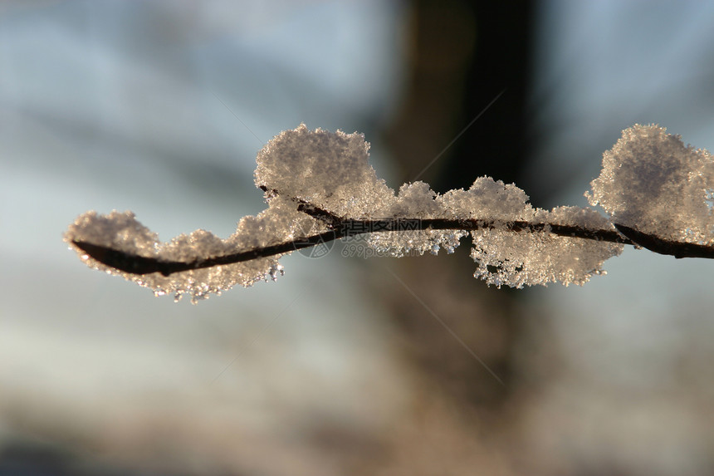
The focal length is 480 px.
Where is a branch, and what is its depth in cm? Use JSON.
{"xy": [346, 228], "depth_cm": 8.5}
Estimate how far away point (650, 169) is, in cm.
9.9
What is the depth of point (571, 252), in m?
0.099
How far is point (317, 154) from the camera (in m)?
0.096
